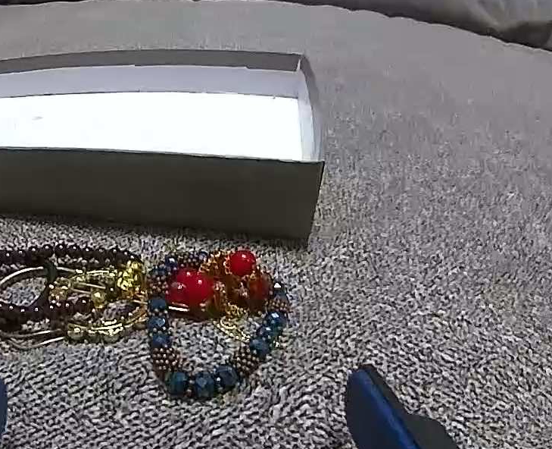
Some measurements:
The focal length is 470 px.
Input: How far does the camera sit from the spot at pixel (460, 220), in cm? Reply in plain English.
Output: 22.5cm from the camera.
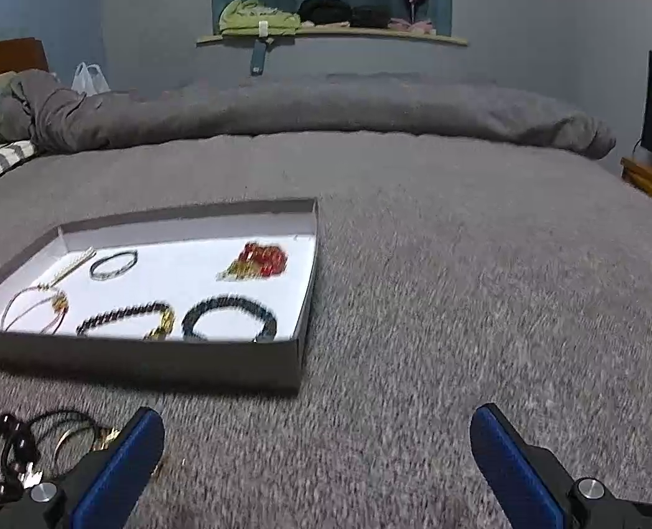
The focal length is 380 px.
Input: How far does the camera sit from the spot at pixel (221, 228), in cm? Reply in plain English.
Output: 35.0cm from the camera.
